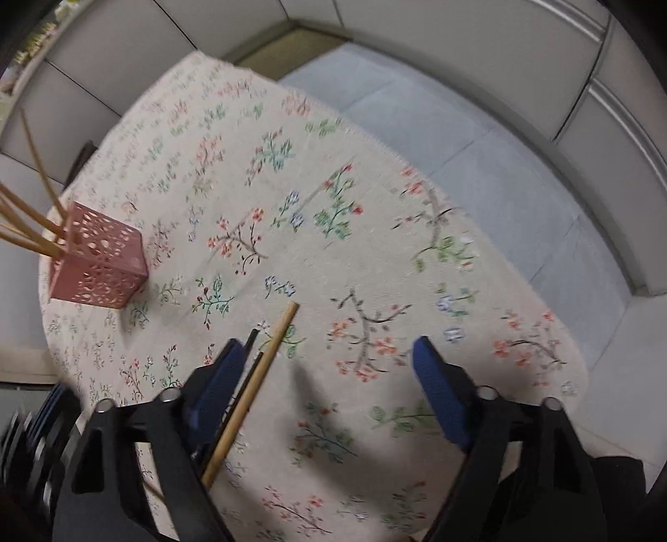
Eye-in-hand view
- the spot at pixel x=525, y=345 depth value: 11cm
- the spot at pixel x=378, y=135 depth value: 53cm
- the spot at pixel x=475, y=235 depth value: 14cm
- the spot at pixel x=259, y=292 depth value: 17cm
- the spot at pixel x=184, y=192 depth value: 22cm
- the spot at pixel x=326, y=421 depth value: 14cm
